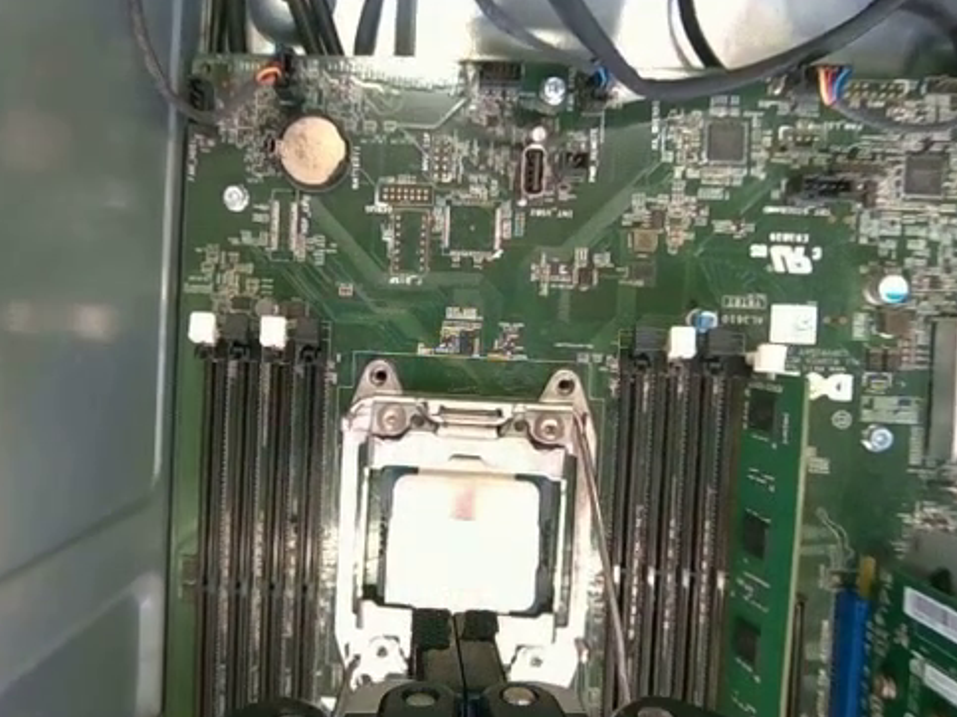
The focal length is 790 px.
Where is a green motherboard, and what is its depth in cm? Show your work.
Pixel: (744, 266)
Opposite edges: (605, 712), (622, 102)
Size in pixels = √((622 - 605)² + (712 - 102)²) = 610 px
True size ≈ 18.3 cm
Distance from the camera = focal length · true size / size in pixels = 790 · 18.3 / 610 = 23.7 cm
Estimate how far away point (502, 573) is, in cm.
22.9
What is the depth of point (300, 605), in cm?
23.7
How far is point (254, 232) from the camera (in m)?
0.240
